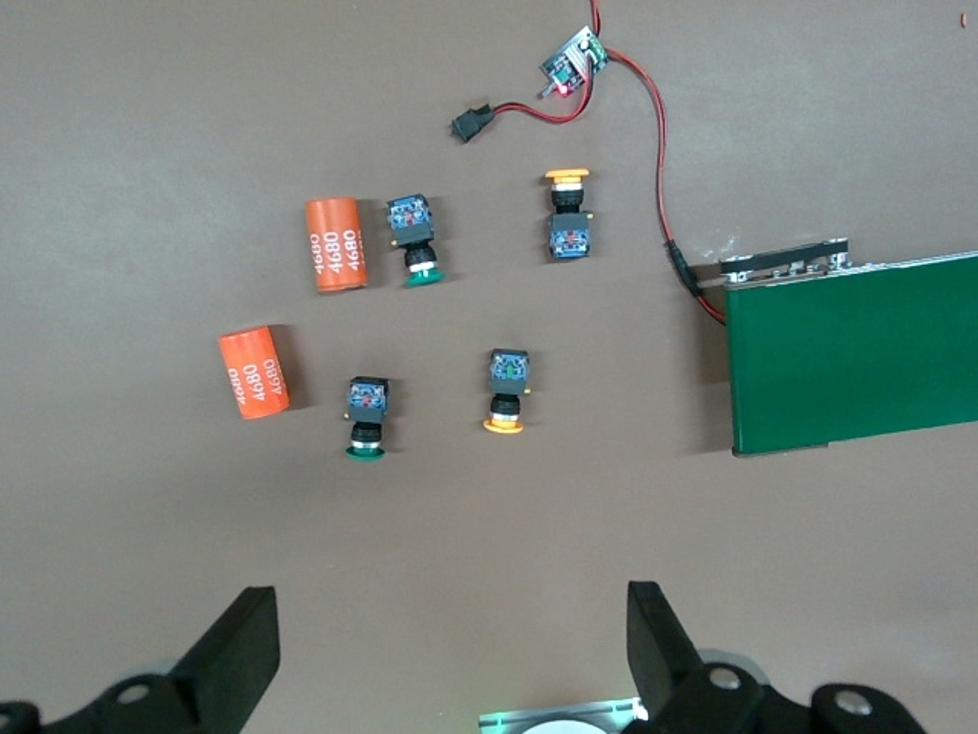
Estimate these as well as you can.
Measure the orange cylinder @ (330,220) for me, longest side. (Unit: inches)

About 3.1 in

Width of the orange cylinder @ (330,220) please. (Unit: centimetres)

About 4.5 cm

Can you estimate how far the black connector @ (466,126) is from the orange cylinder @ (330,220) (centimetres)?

About 14.7 cm

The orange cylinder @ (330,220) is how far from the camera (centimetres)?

About 51.7 cm

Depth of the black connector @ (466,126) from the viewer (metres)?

About 0.525 m

